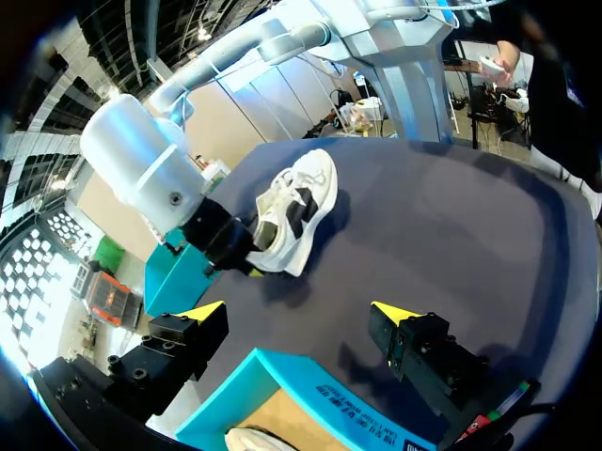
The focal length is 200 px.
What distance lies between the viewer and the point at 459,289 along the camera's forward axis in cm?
23.9

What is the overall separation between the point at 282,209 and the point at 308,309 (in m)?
0.201

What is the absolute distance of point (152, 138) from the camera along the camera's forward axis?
0.165m

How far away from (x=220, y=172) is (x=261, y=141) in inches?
26.94

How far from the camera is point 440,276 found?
0.896 feet

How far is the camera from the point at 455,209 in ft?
1.044

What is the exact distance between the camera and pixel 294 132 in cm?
258.2

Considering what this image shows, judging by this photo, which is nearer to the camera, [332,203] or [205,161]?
[332,203]

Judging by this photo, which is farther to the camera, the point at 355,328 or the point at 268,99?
the point at 268,99

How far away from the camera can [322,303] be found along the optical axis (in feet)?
1.206

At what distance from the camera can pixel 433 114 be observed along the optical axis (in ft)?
2.026

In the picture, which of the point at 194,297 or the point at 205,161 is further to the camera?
the point at 205,161

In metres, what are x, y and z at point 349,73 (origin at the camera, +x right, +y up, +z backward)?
(0.732, 2.284, -2.163)

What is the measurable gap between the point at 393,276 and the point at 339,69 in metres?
3.194

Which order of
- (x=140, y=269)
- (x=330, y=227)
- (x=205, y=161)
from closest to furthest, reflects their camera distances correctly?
(x=330, y=227), (x=205, y=161), (x=140, y=269)

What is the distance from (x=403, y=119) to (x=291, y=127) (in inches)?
83.80

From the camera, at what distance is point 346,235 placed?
43.5 centimetres

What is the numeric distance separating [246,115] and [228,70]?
0.656 meters

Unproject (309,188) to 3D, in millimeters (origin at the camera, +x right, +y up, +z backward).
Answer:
(21, 81, -380)

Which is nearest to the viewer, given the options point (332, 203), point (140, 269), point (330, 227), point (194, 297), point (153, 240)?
point (332, 203)

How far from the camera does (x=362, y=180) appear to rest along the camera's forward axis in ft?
1.685

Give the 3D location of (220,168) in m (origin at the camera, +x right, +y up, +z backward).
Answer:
(-0.786, 0.619, -1.817)

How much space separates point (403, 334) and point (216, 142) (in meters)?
2.458
